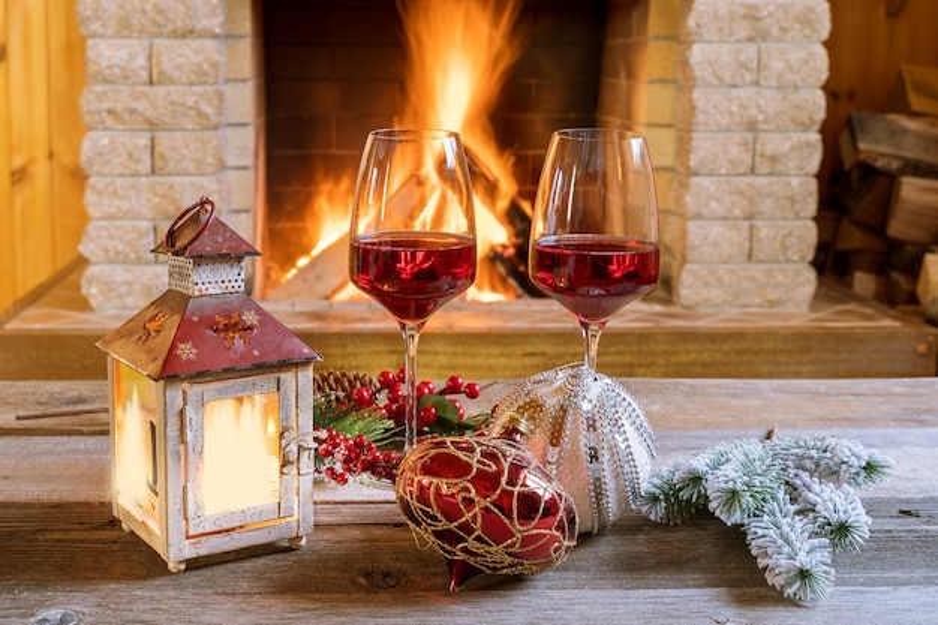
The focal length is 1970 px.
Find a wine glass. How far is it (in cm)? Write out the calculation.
Position in the image: (412, 234)
Opposite edges: (409, 447), (412, 129)
Size in pixels = √((412 − 409)² + (447 − 129)²) = 318 px
Actual size ≈ 20.7 cm
Distance from the camera = focal length × actual size ÷ size in pixels = 1970 × 20.7 ÷ 318 = 128.2 cm
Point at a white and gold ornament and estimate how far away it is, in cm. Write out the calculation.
Position in the image: (583, 438)
Opposite edges: (529, 378), (637, 501)
Size in pixels = √((637 − 529)² + (501 − 378)²) = 164 px
Actual size ≈ 10.4 cm
Distance from the camera = focal length × actual size ÷ size in pixels = 1970 × 10.4 ÷ 164 = 124.9 cm
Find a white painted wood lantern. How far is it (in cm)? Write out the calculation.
Position in the image: (209, 408)
Opposite edges: (200, 201), (218, 552)
Size in pixels = √((218 − 200)² + (552 − 201)²) = 351 px
Actual size ≈ 21.5 cm
Distance from the camera = focal length × actual size ÷ size in pixels = 1970 × 21.5 ÷ 351 = 120.7 cm
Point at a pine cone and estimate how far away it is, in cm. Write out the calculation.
Position in the image: (342, 382)
Opposite edges: (313, 384), (376, 382)
Size in pixels = √((376 − 313)² + (384 − 382)²) = 63 px
Actual size ≈ 4.7 cm
Distance from the camera = focal length × actual size ÷ size in pixels = 1970 × 4.7 ÷ 63 = 147.0 cm
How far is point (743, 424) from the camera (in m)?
1.488
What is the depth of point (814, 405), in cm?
155.7
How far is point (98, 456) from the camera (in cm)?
138.7
